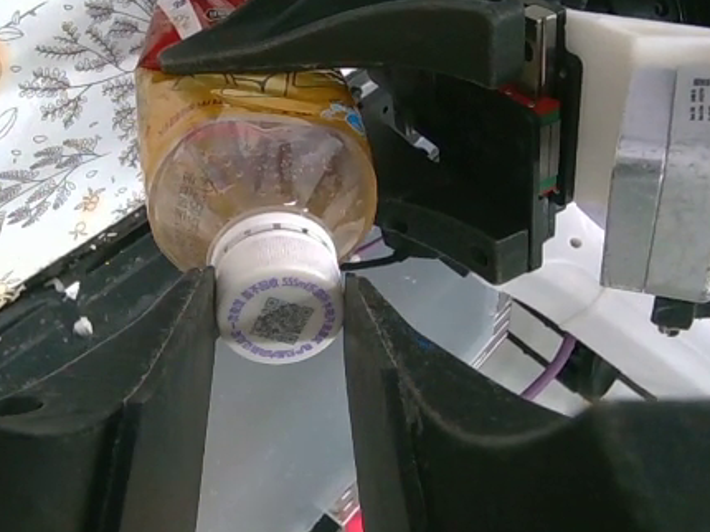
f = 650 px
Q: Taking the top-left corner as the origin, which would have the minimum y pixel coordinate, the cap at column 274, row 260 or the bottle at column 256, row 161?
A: the bottle
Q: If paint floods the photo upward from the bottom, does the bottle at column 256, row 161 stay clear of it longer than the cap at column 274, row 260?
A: yes
